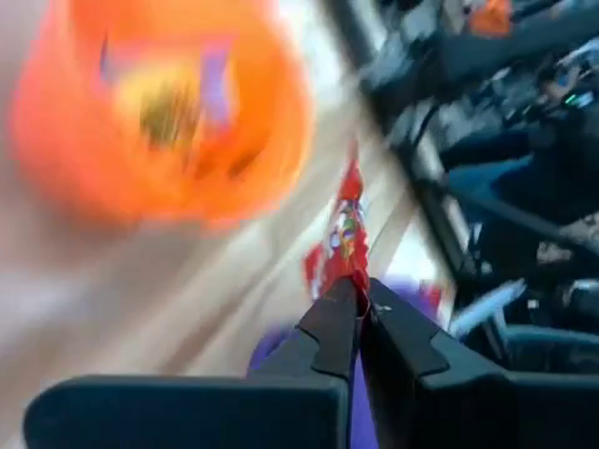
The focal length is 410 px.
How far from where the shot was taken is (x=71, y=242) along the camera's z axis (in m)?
0.24

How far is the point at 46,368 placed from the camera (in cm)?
21.8

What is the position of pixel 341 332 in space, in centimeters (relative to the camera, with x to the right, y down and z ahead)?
(0.8, 1.9, 7.2)

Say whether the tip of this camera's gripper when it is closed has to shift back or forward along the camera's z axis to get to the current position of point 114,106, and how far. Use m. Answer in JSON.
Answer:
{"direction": "forward", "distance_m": 0.047}

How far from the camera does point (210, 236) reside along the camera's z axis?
1.058 ft

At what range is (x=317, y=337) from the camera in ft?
0.23

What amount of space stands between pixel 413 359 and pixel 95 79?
149 mm

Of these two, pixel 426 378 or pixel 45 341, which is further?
pixel 45 341

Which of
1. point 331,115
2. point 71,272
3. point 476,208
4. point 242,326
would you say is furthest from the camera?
point 476,208

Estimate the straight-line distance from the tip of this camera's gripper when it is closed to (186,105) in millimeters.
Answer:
179

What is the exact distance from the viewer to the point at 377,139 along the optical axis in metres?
0.61

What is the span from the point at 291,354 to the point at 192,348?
244 millimetres

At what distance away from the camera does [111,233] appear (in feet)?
0.86

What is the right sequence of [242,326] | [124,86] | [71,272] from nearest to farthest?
[124,86]
[71,272]
[242,326]

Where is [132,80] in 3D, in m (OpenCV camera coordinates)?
(-0.086, -0.074, 0.213)

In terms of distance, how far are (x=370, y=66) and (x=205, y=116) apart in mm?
442

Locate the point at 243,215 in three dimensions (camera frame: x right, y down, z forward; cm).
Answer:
(-2.7, -0.5, 20.0)

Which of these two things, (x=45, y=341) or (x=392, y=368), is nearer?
(x=392, y=368)

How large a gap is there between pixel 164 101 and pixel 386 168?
1.407ft

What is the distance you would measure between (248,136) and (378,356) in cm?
22.1

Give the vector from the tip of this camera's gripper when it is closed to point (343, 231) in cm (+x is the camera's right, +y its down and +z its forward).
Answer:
(-0.4, -1.8, 0.5)

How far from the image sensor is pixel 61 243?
239mm

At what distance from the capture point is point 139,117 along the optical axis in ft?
0.71

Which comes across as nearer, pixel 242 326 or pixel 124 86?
pixel 124 86

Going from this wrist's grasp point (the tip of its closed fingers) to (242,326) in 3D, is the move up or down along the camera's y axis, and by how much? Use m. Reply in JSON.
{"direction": "down", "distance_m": 0.061}

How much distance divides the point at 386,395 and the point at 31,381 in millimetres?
211

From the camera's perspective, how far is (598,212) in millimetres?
602
